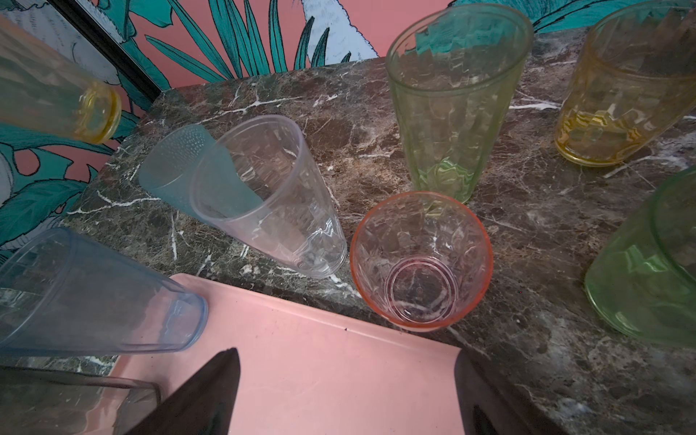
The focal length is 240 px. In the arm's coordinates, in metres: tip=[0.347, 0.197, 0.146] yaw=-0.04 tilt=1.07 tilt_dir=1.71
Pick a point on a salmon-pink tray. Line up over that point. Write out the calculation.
Salmon-pink tray: at (337, 373)
Spot straight below the gripper: (390, 379)
Offset right in the picture ≈ -0.045 m
Offset up in the picture ≈ 0.005 m
Picture right, in the arm's axes = (cos(yaw), sin(yaw)) = (cos(-0.04), sin(-0.04)) = (0.999, -0.040)
Picture up, in the arm's axes = (-sin(yaw), cos(yaw)) = (0.040, 0.999)
Move = offset right * picture right + offset up * picture up = -0.045 * (0.999, -0.040) + 0.005 * (0.040, 0.999) = (-0.045, 0.007) m
New position = tip + move = (0.347, 0.197) + (-0.045, 0.007) = (0.302, 0.204) m
Distance to move = sqrt((-0.045)^2 + 0.007^2) = 0.046 m
Lined up before moving (within 0.02 m)? 0.046 >= 0.02, so no
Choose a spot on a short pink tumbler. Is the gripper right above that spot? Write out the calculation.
Short pink tumbler: at (421, 252)
Spot straight below the gripper: (390, 379)
Offset right in the picture ≈ 0.042 m
Offset up in the picture ≈ 0.095 m
Picture right, in the arm's axes = (cos(yaw), sin(yaw)) = (cos(-0.04), sin(-0.04)) = (0.999, -0.040)
Picture up, in the arm's axes = (-sin(yaw), cos(yaw)) = (0.040, 0.999)
Move = offset right * picture right + offset up * picture up = 0.042 * (0.999, -0.040) + 0.095 * (0.040, 0.999) = (0.046, 0.093) m
New position = tip + move = (0.347, 0.197) + (0.046, 0.093) = (0.393, 0.290) m
Distance to move = sqrt(0.046^2 + 0.093^2) = 0.104 m
Lined up (within 0.02 m)? 0.104 >= 0.02, so no
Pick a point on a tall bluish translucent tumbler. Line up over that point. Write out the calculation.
Tall bluish translucent tumbler: at (85, 302)
Spot straight below the gripper: (390, 379)
Offset right in the picture ≈ -0.190 m
Offset up in the picture ≈ 0.042 m
Picture right, in the arm's axes = (cos(yaw), sin(yaw)) = (cos(-0.04), sin(-0.04)) = (0.999, -0.040)
Picture up, in the arm's axes = (-sin(yaw), cos(yaw)) = (0.040, 0.999)
Move = offset right * picture right + offset up * picture up = -0.190 * (0.999, -0.040) + 0.042 * (0.040, 0.999) = (-0.188, 0.050) m
New position = tip + move = (0.347, 0.197) + (-0.188, 0.050) = (0.159, 0.247) m
Distance to move = sqrt((-0.188)^2 + 0.050^2) = 0.195 m
Lined up before moving (within 0.02 m)? 0.195 >= 0.02, so no
